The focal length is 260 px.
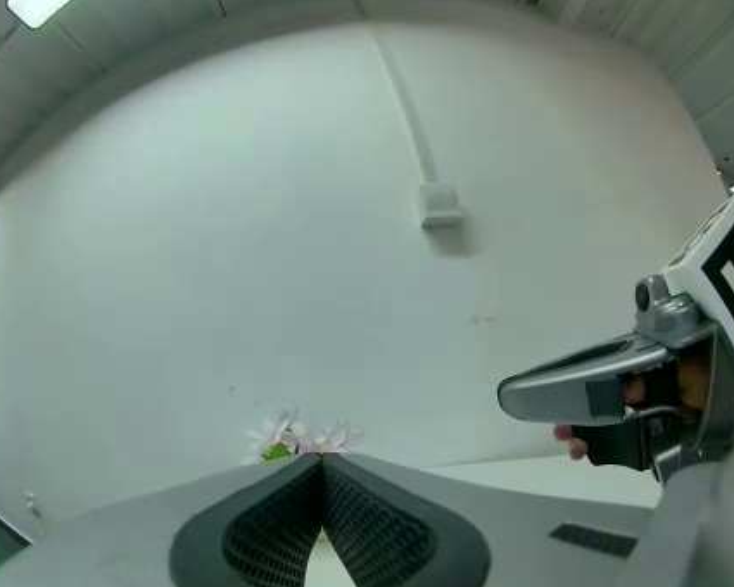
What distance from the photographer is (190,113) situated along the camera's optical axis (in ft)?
2.122

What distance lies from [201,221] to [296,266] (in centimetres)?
28.9

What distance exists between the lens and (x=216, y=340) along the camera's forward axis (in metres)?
0.519

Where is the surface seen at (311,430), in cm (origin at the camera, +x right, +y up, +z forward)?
(-7.1, -19.0, 32.2)

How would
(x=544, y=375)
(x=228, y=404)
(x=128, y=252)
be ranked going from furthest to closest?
(x=128, y=252) → (x=228, y=404) → (x=544, y=375)

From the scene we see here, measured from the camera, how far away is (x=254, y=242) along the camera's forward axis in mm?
568

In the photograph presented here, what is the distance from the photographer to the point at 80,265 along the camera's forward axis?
533mm

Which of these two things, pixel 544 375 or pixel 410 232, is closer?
pixel 544 375

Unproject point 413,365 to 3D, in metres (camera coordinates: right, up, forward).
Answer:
(0.100, -0.147, 0.534)

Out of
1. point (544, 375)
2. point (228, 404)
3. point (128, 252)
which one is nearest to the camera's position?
point (544, 375)

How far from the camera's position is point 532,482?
1.288 feet

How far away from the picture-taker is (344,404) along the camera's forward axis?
510 millimetres

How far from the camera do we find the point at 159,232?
56.3 cm

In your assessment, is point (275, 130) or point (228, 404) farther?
point (275, 130)

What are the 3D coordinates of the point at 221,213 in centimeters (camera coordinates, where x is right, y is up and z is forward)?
(-35.2, 21.2, 58.0)

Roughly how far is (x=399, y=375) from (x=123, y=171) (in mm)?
1035

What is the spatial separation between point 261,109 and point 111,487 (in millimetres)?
1227

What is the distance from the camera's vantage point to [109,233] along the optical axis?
0.557m

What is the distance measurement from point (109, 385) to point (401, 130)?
3.460 ft

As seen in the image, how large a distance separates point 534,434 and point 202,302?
83.8cm

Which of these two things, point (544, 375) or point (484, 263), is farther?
point (484, 263)

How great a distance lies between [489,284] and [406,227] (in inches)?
8.75

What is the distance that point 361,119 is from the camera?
2.126 feet
